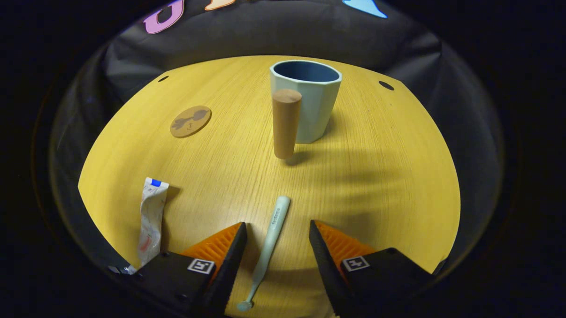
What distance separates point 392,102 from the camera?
284 mm

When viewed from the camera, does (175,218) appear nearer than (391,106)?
Yes

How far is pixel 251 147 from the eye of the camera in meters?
0.201

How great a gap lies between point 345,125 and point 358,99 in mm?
115

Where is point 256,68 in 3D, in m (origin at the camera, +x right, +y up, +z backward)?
(-0.073, 0.299, -0.356)

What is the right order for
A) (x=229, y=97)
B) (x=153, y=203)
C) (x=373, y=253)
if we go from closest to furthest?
(x=373, y=253)
(x=153, y=203)
(x=229, y=97)

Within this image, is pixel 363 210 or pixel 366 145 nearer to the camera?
pixel 363 210

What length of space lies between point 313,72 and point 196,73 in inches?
17.21

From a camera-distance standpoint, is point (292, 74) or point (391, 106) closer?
point (292, 74)

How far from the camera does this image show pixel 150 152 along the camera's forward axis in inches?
7.69

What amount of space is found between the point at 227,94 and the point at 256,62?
0.779 ft

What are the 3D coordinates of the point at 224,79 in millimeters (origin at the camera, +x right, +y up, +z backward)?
(-149, 235, -319)

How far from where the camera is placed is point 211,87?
0.301m

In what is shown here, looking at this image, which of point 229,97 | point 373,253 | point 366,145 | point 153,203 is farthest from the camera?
point 229,97

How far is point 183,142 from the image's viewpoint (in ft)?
0.678

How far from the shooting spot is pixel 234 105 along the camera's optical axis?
0.254 metres

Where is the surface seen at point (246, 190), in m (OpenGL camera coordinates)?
(-0.043, -0.042, -0.168)

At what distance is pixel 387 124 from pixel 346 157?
0.475 feet

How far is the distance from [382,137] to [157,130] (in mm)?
429

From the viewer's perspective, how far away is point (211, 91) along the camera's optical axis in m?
0.288

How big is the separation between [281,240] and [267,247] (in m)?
0.018

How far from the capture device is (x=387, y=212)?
5.88 inches

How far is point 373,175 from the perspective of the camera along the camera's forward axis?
0.178 metres
